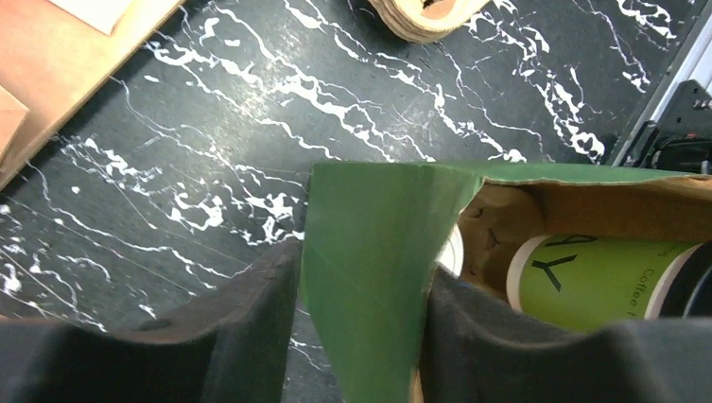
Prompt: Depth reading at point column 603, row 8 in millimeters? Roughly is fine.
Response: I'd say 421 millimeters.

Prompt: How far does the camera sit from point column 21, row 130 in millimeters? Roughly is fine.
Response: 263 millimeters.

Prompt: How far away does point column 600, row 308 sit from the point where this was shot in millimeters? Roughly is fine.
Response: 192 millimeters, roughly.

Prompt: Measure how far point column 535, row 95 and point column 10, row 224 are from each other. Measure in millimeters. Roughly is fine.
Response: It comes to 467 millimeters.

